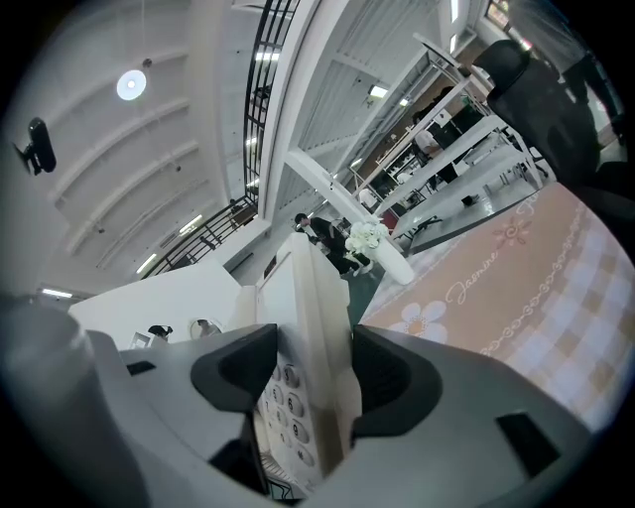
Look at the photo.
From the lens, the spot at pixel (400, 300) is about 16.5 inches away.
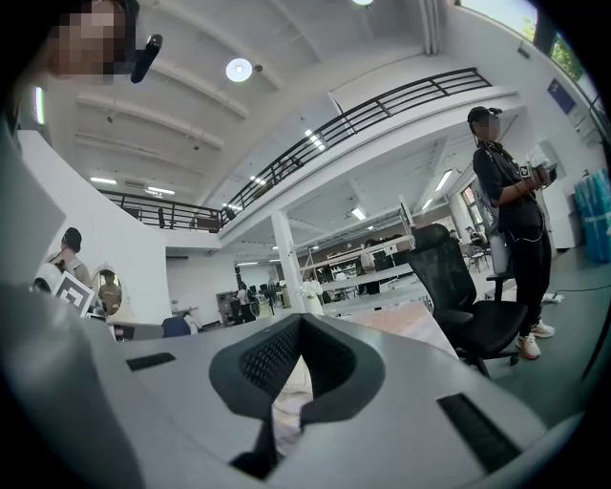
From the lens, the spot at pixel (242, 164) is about 218.6 inches away.
